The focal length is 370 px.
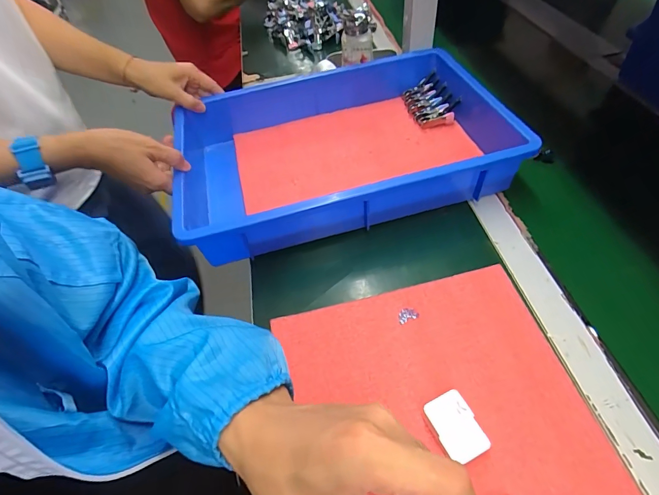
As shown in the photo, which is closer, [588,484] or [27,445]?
[27,445]

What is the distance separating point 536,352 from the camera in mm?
359

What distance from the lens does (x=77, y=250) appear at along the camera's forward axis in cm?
29.5

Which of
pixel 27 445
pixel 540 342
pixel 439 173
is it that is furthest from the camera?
pixel 439 173

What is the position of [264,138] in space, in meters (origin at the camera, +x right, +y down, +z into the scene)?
(-0.105, -0.175, 0.601)

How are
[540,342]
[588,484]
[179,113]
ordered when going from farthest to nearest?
[179,113], [540,342], [588,484]

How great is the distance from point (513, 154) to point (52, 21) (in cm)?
66.1

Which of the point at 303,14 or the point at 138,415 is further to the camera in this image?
the point at 303,14

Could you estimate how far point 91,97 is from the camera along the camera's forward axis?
0.58 meters

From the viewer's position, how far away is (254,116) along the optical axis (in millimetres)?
607

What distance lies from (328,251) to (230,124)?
28.4 centimetres

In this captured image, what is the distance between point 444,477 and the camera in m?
0.17

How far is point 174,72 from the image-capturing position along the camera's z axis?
542 mm

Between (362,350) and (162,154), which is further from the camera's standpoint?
(162,154)

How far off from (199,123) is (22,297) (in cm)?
44.7

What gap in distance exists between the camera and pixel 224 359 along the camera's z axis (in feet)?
0.85

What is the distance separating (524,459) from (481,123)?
18.33 inches

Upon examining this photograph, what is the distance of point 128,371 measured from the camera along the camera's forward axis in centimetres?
27.8

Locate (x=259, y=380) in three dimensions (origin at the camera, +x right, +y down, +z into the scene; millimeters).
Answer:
(-47, 89, 249)

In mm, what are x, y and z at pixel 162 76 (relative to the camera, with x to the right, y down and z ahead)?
(-238, -243, 532)

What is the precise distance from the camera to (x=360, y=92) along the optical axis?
0.62 m

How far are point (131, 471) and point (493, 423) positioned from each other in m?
0.29

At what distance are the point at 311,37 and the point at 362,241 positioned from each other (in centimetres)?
57.4
